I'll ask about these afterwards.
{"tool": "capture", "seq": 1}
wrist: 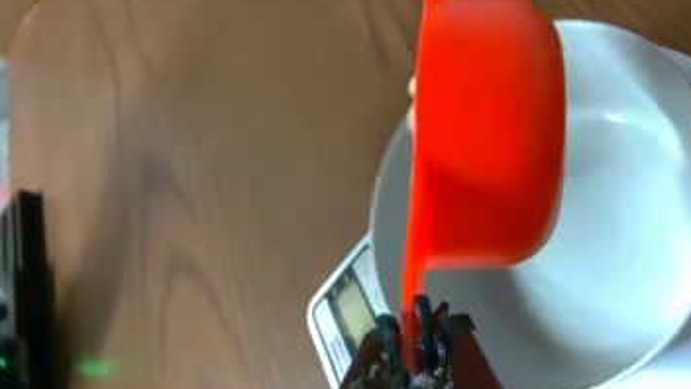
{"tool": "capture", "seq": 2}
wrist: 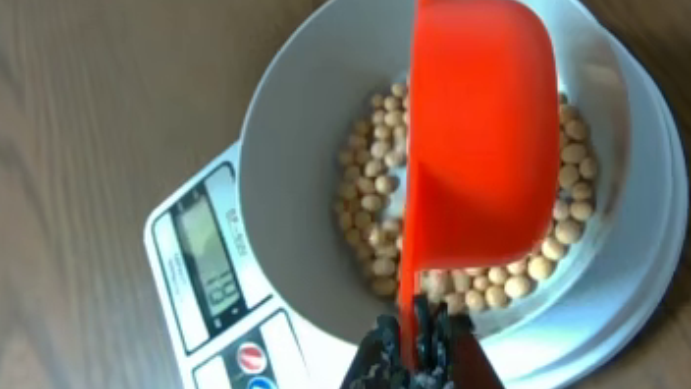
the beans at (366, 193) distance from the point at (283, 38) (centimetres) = 14
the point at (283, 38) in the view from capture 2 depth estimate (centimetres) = 32
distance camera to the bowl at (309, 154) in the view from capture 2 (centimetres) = 22
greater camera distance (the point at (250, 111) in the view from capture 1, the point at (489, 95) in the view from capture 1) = point at (250, 111) in the view from capture 1
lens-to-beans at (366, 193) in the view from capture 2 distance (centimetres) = 22
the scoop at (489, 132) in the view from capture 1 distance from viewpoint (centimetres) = 11
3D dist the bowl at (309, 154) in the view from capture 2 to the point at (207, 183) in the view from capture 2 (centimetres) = 9
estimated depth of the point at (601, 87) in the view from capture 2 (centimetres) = 17
